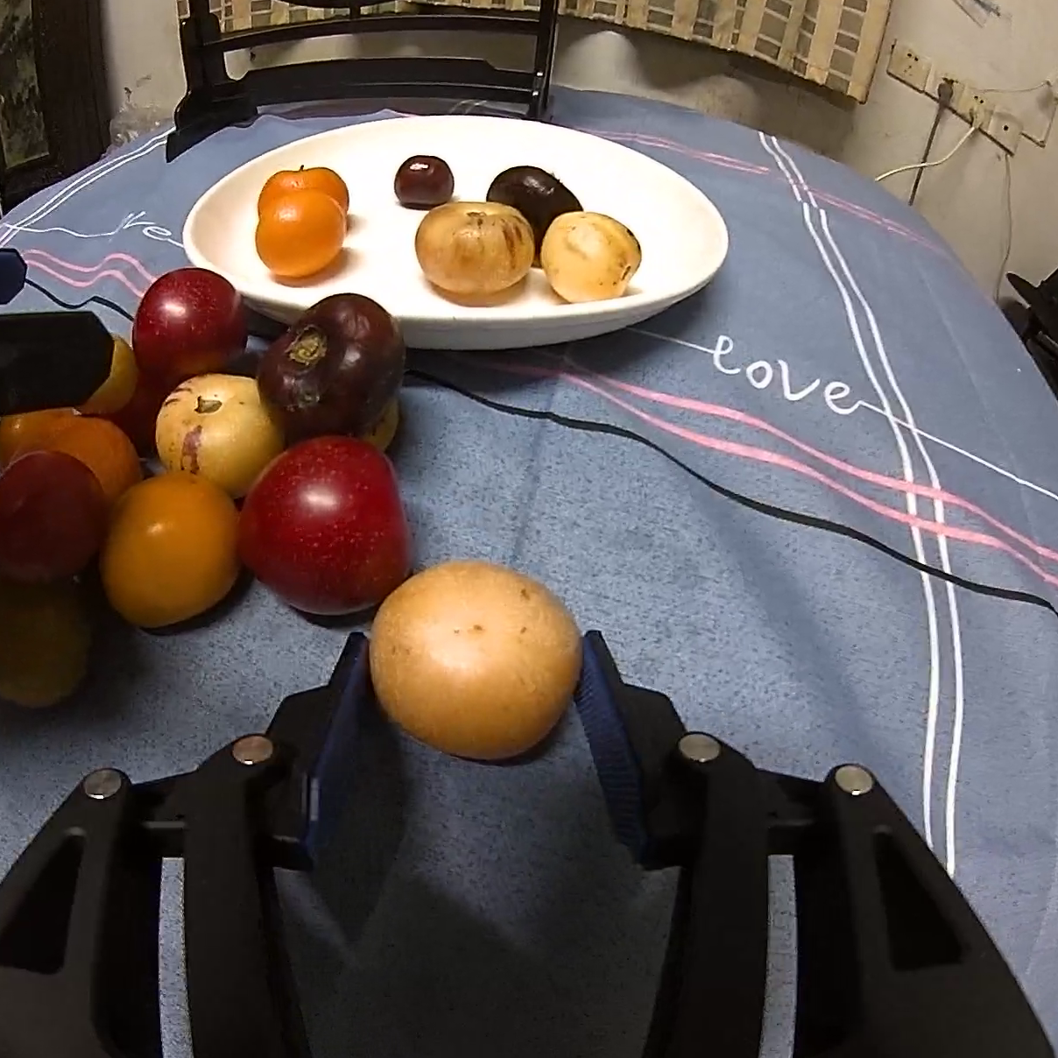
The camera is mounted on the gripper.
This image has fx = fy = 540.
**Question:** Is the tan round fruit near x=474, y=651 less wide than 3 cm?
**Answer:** No.

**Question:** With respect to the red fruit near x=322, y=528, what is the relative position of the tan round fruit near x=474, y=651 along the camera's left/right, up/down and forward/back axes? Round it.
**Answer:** Right 3 cm, down 2 cm, back 1 cm.

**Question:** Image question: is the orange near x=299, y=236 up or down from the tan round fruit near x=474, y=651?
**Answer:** Up.

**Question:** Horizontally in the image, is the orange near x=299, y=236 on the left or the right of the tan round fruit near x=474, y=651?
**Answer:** Left.

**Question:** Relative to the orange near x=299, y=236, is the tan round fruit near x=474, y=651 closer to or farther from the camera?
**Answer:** Closer.

